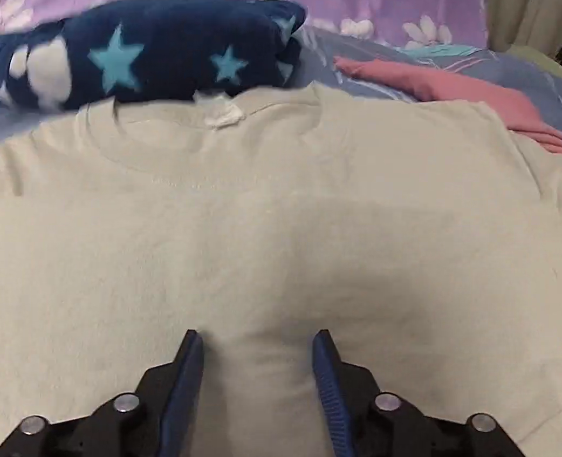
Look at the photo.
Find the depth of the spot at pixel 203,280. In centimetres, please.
12.2 centimetres
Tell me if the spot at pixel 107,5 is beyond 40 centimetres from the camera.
no
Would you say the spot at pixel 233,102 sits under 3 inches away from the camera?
no
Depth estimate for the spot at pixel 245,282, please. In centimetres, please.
12.4 centimetres
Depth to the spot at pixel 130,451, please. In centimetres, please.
5.7 centimetres
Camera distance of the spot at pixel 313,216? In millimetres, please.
151 millimetres
